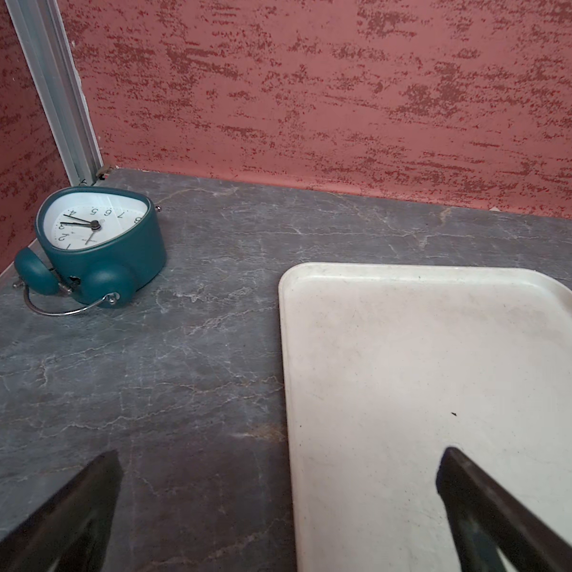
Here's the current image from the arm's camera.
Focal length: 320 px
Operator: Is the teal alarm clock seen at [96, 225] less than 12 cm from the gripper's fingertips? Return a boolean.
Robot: False
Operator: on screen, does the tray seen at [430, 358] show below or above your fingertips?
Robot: Above
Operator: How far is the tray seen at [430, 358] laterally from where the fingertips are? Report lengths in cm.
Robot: Right: 11.7 cm
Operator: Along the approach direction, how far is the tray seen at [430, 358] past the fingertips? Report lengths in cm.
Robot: 13.1 cm
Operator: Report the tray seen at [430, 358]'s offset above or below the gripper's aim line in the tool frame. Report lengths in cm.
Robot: Down: 6.9 cm
